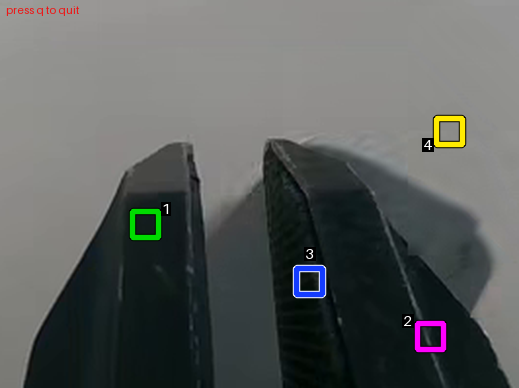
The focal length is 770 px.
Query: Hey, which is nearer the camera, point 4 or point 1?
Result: point 1
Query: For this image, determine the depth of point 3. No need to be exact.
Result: about 3 inches
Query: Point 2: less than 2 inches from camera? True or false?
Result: false
